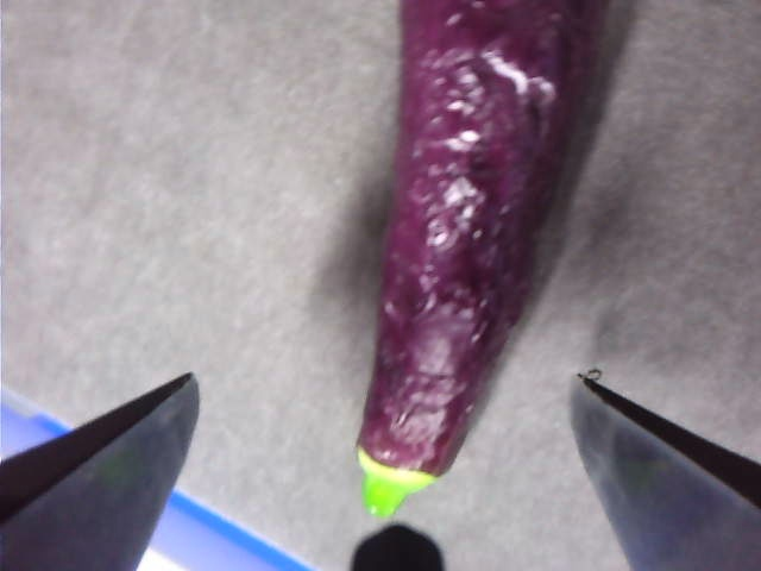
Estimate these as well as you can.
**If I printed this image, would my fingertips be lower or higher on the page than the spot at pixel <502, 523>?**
higher

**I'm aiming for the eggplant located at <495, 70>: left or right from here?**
right

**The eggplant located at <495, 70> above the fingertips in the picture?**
yes

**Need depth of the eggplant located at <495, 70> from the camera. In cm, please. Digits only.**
10.5

